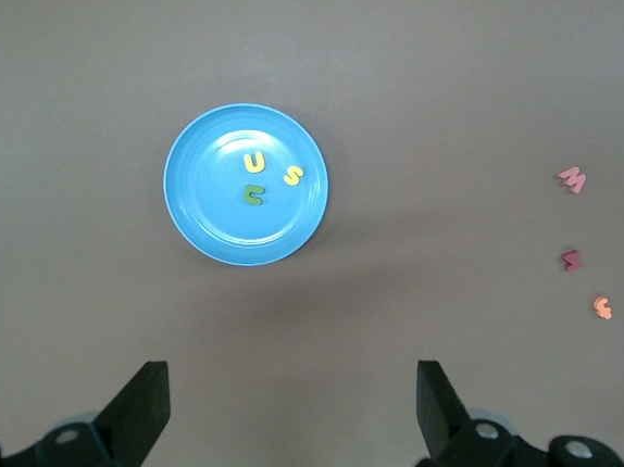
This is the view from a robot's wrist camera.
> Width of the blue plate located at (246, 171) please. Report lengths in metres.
0.198 metres
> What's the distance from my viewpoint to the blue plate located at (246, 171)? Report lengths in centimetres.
52.3 centimetres
